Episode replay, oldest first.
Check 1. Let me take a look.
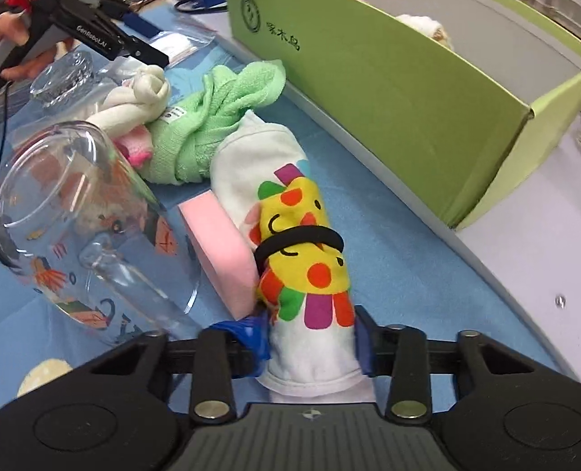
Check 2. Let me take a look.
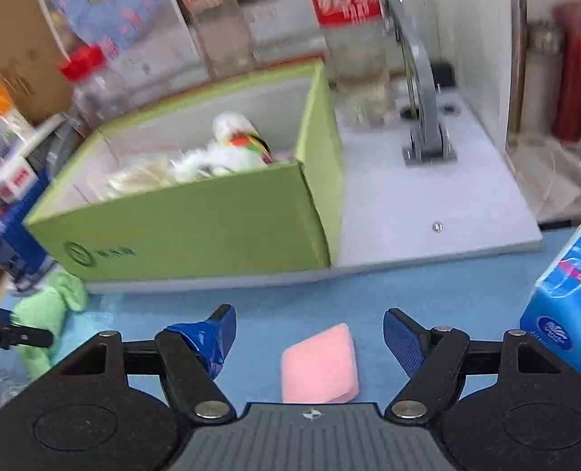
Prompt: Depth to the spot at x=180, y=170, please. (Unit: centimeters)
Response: 26.8 cm

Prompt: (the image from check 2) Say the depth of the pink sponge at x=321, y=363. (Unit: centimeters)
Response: 17.6 cm

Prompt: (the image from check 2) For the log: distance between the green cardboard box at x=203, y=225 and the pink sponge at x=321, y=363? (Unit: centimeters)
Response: 10.7 cm

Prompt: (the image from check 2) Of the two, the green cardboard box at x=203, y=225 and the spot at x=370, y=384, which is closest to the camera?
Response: The spot at x=370, y=384

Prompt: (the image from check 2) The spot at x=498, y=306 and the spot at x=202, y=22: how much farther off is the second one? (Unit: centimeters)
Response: 9.4 cm

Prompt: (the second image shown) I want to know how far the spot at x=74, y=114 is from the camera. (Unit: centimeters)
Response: 34.5 cm

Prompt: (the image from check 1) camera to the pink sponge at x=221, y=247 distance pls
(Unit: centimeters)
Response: 13.7 cm

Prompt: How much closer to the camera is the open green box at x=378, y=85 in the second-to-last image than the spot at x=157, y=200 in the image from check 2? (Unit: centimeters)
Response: 3.8 cm

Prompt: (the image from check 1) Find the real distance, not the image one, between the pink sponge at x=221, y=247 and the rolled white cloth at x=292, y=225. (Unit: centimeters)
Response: 3.2 cm

